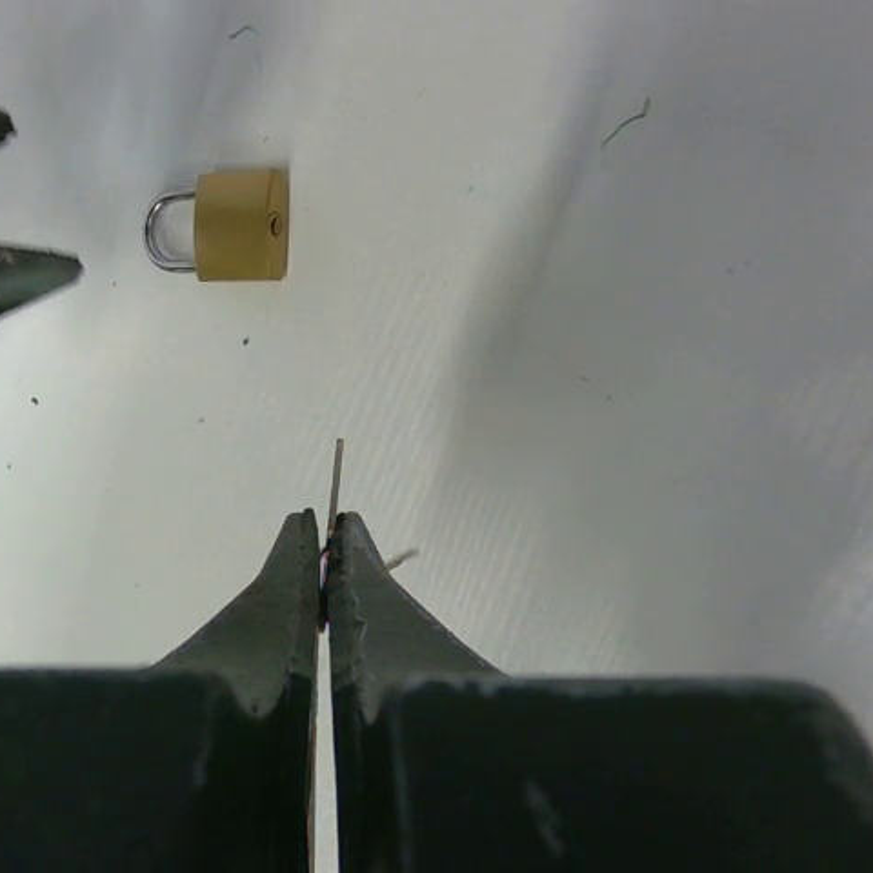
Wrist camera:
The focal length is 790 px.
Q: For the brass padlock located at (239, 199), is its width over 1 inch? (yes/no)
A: yes
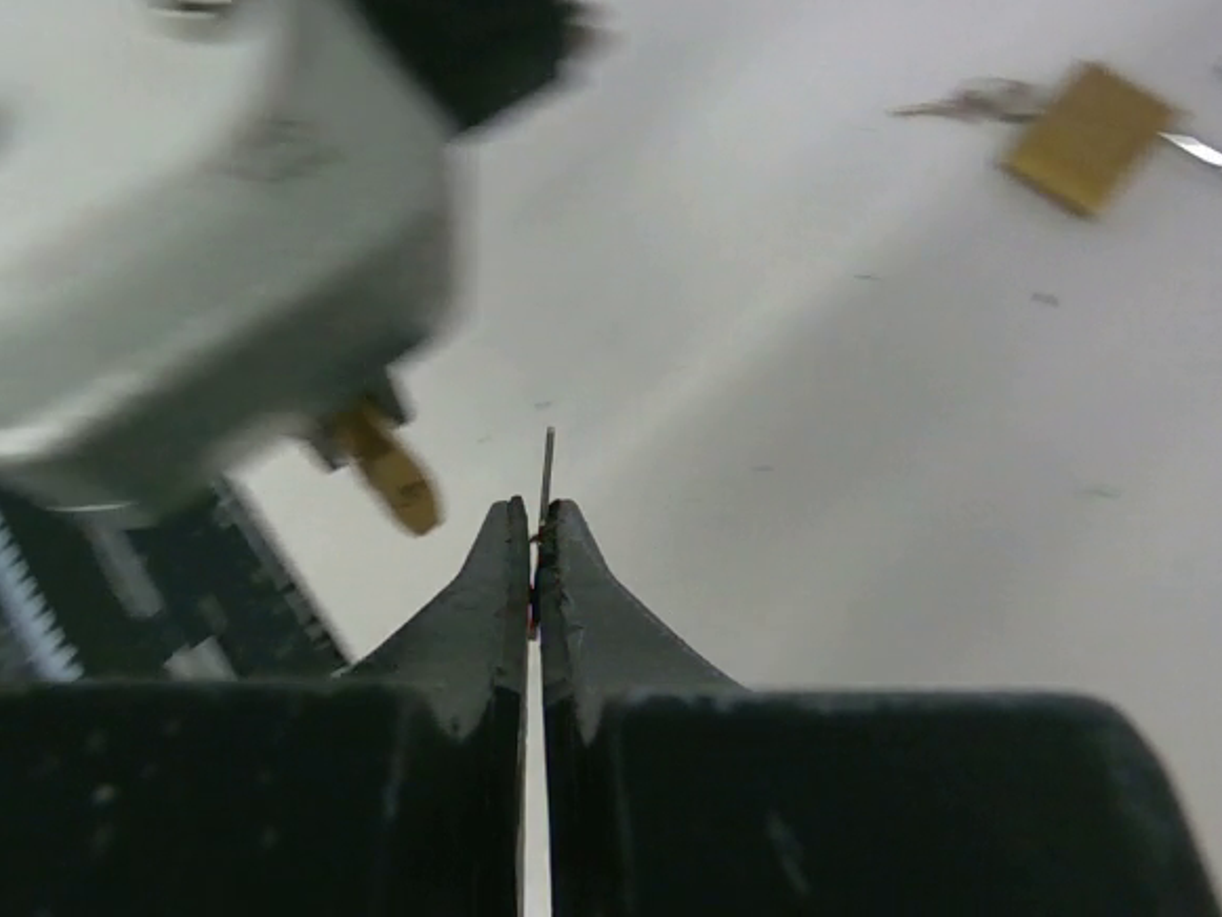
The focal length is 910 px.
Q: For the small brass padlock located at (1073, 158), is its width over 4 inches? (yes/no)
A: no
